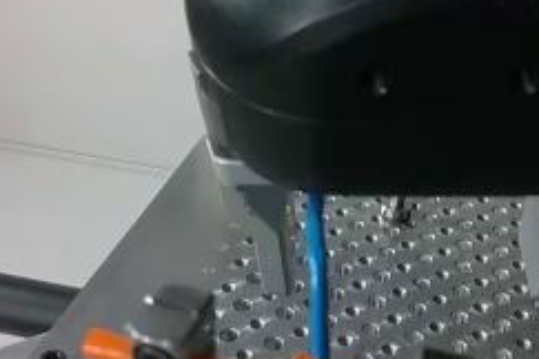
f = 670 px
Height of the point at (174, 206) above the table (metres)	0.000
